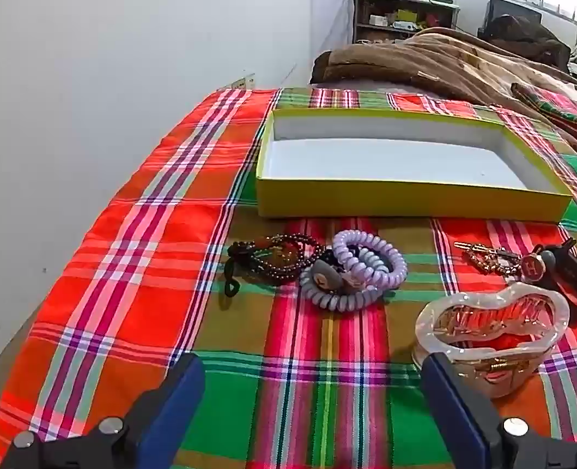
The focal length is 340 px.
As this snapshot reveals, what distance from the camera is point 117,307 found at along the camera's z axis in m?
0.196

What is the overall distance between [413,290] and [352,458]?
0.112 meters

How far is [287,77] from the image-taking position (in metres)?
1.582

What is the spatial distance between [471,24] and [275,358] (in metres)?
2.795

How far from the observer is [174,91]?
0.992 meters

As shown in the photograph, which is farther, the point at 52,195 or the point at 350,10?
the point at 350,10

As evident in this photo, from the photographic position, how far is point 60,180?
2.374ft

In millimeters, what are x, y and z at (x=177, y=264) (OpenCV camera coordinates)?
(-77, 20, 223)

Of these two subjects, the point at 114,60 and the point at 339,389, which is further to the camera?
the point at 114,60

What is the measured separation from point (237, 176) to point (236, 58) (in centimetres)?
112.2

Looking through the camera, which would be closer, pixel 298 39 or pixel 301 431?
pixel 301 431

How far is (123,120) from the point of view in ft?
2.803

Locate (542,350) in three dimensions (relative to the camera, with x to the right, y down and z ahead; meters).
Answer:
(0.121, 0.053, 0.118)

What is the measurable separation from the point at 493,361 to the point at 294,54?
173.6 cm

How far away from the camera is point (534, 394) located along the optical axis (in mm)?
132

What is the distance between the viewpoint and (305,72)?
1705 mm

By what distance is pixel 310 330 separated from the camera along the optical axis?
0.183m

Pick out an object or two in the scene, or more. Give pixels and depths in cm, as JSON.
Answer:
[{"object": "brown blanket", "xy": [453, 61], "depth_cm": 67.9}, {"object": "cluttered shelf", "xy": [403, 12], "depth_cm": 192.1}]
